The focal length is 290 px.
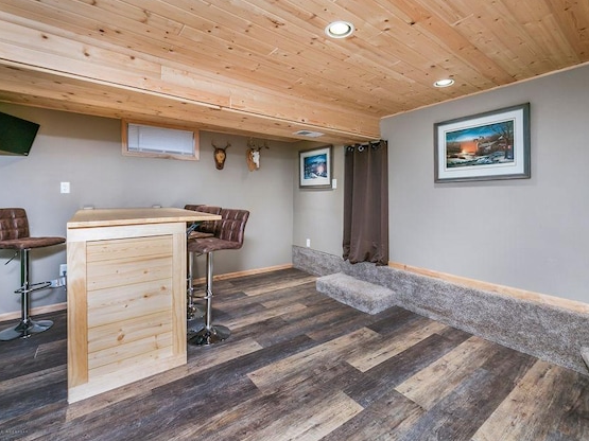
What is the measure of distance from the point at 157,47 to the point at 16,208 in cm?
232

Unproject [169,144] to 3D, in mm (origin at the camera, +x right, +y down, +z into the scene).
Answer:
(-1620, -987, 3880)

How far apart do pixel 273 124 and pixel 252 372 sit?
221cm

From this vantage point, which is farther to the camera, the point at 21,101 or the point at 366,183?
the point at 366,183

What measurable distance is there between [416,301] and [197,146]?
11.1 ft

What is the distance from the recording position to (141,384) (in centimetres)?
200

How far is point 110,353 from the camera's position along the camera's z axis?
1.95 metres

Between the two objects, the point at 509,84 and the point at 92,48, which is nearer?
the point at 92,48

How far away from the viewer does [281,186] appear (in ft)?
16.4

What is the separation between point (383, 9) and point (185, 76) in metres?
1.49

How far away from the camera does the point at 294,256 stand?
512 centimetres

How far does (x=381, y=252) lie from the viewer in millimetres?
3541

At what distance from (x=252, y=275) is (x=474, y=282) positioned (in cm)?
308

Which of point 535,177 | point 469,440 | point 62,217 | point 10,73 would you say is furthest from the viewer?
point 62,217

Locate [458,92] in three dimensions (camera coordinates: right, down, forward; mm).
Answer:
(1558, -1208, 2718)

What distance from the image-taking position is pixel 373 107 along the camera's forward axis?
320 cm

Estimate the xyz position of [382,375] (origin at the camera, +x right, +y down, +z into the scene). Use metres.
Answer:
(0.63, 1.10, 2.06)

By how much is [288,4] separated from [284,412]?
7.38 ft

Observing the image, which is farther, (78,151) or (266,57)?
(78,151)

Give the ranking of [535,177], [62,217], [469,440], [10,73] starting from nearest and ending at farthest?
[469,440]
[10,73]
[535,177]
[62,217]

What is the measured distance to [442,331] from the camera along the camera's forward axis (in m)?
2.76

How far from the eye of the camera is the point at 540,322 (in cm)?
228

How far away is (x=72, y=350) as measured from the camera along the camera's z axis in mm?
1835
